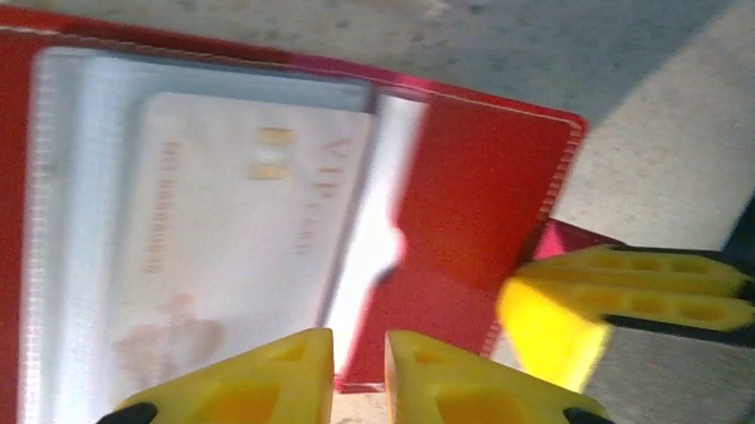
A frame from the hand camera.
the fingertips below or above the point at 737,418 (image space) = above
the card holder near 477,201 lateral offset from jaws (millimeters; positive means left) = -36
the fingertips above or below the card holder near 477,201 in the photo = below
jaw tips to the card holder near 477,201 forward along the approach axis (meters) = 0.06
